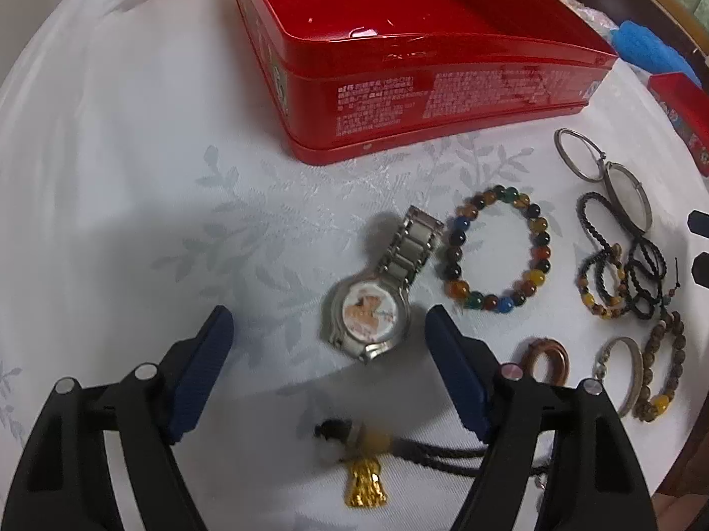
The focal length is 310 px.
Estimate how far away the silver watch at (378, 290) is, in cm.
12.1
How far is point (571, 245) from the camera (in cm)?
13.3
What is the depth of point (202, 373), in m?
0.081
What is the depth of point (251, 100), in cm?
16.4
